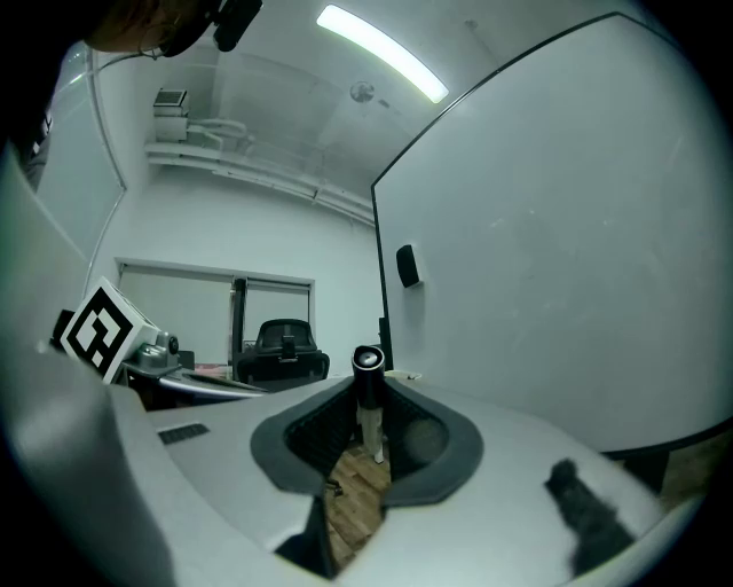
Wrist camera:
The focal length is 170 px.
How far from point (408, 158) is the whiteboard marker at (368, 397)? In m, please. 0.68
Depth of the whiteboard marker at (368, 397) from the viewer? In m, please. 0.09
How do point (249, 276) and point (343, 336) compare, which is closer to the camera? point (249, 276)
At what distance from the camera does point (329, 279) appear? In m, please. 2.13
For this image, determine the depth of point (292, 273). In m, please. 1.88
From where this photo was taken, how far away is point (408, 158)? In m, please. 0.50
